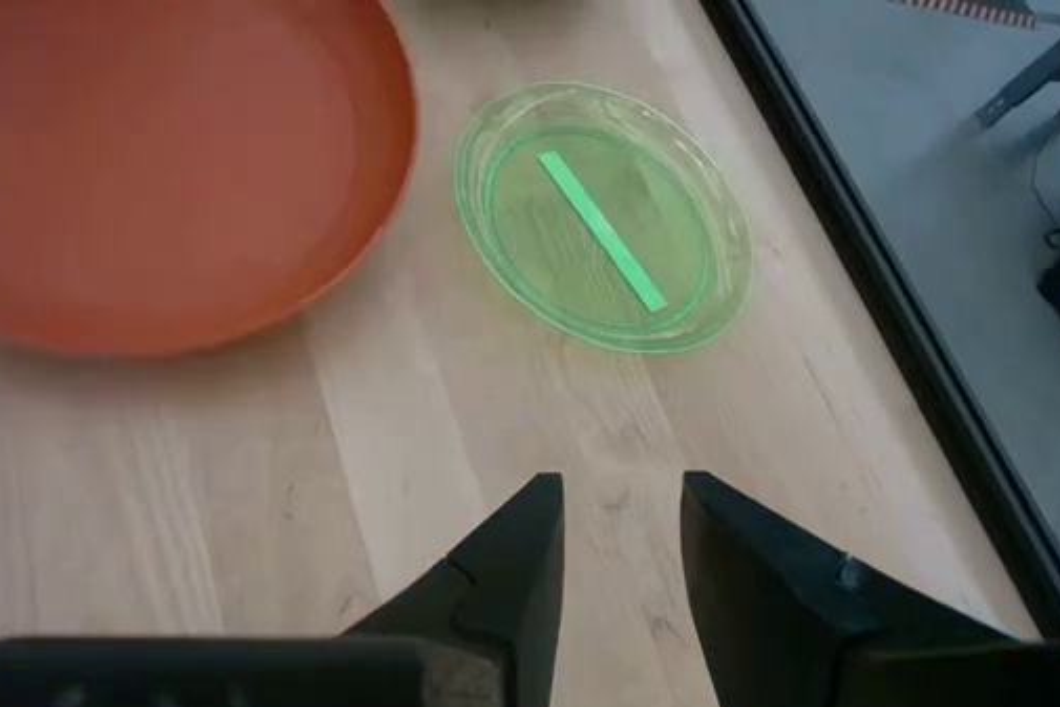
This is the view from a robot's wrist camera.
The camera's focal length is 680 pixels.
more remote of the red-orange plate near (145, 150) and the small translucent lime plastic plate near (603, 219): The small translucent lime plastic plate.
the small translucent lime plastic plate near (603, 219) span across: 16.4 centimetres.
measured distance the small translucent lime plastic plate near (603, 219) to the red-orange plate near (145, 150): 20.0 centimetres.
